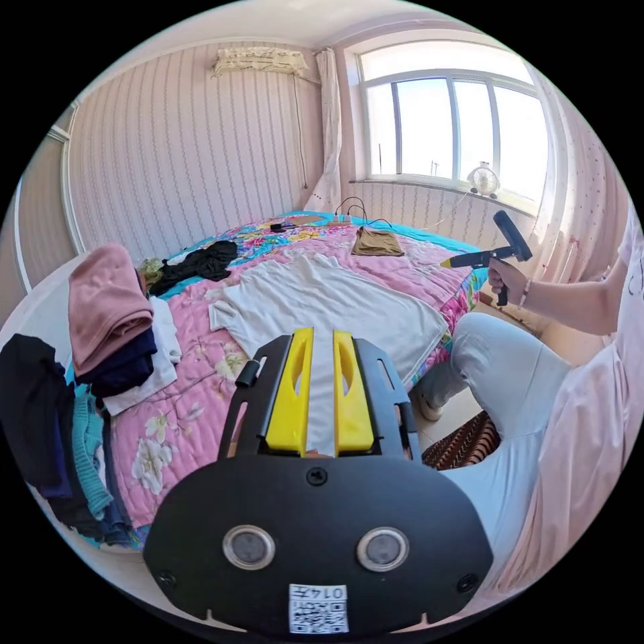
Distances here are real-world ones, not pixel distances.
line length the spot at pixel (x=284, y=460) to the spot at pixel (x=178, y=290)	964 millimetres
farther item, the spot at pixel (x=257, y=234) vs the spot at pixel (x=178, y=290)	The spot at pixel (x=257, y=234)
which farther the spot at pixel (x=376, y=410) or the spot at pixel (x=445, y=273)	The spot at pixel (x=445, y=273)
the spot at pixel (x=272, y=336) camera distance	440 millimetres
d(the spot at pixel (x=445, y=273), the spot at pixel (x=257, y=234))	1227 millimetres
